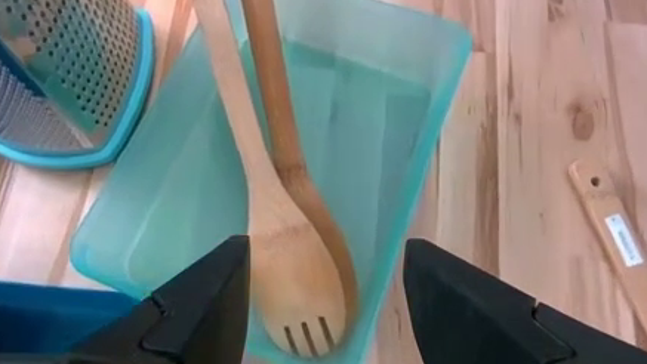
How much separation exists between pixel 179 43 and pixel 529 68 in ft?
0.971

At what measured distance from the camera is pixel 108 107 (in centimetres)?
33.9

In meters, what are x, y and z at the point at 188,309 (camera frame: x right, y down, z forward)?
(-0.020, 0.019, 0.070)

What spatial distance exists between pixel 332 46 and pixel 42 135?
0.784ft

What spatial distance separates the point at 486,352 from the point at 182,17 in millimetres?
418

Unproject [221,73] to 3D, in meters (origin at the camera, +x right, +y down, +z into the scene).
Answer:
(-0.072, -0.076, 0.329)

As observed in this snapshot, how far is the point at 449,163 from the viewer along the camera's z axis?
0.377 metres

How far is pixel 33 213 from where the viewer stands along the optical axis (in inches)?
13.83

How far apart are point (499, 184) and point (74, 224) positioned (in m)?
0.324

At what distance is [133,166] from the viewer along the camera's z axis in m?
0.366

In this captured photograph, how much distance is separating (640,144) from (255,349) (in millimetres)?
328

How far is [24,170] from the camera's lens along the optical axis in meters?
0.363

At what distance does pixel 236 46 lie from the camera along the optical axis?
0.330 meters

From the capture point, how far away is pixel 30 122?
30.4 centimetres

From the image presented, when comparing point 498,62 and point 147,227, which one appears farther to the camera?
point 498,62

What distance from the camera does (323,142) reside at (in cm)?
38.1

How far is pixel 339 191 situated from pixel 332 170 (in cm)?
1.8

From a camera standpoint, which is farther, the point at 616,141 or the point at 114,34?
the point at 616,141

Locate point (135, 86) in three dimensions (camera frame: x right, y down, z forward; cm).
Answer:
(-15.0, -7.6, 37.0)

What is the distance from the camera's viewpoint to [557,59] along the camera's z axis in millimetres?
412
